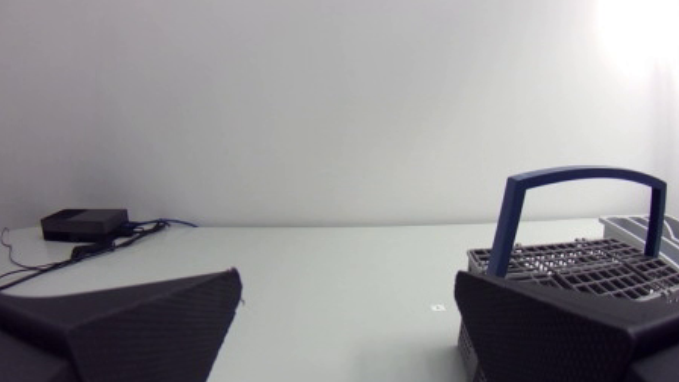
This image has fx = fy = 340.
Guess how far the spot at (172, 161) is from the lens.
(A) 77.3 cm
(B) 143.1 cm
(A)

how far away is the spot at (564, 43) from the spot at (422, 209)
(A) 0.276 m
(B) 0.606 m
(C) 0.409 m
(B)

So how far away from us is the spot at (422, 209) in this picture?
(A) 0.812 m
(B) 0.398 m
(A)

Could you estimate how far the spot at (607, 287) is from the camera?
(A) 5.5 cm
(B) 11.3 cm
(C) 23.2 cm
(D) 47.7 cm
(C)

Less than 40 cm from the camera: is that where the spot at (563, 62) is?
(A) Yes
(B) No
(B)

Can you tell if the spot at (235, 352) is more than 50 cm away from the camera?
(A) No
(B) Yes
(A)

